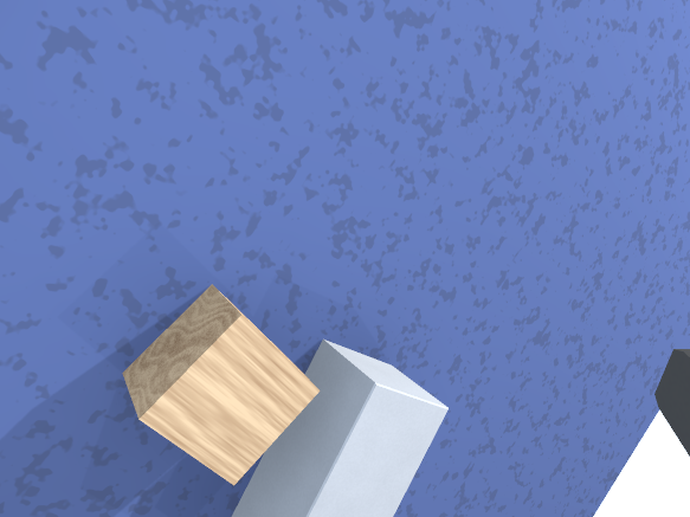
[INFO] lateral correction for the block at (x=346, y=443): 0.8 cm right.
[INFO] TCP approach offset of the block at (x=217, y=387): 3.3 cm.
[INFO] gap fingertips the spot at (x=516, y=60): 14.7 cm.
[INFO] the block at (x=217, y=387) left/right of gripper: Left.
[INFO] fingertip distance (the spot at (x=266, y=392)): 5.9 cm.
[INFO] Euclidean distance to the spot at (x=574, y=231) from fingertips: 17.9 cm.
